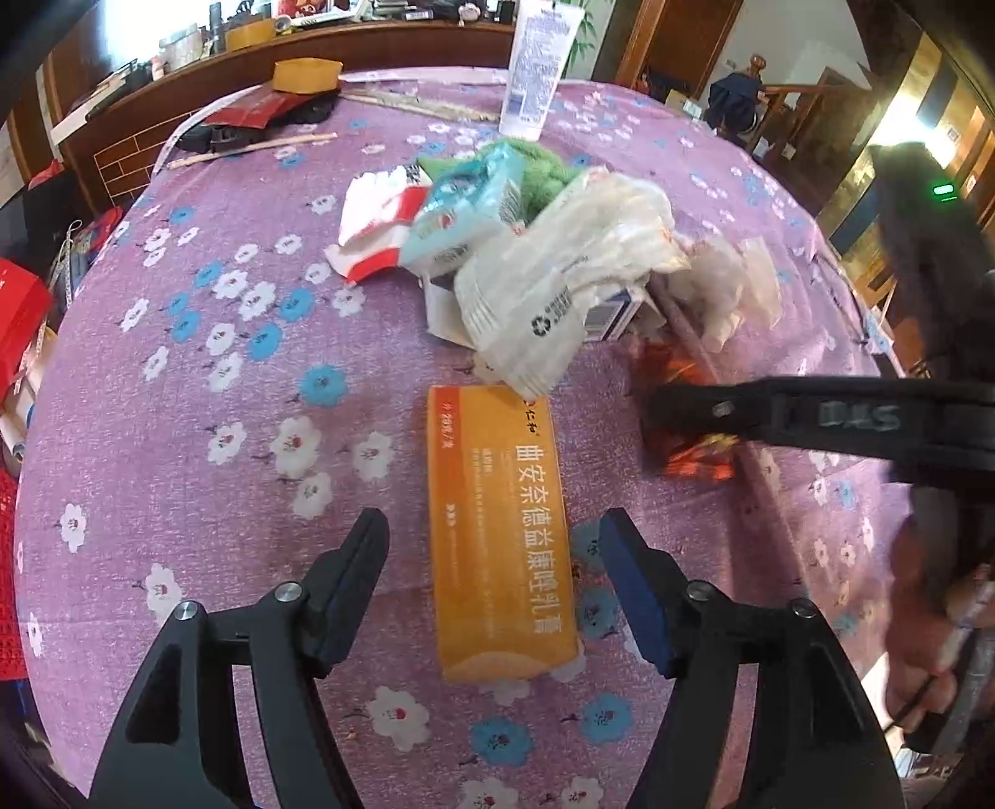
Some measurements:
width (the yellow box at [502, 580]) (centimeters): 4.9
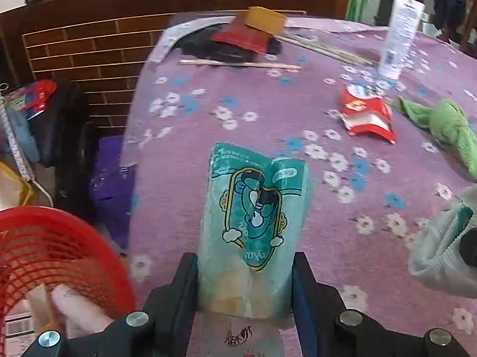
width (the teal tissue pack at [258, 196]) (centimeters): 3.8
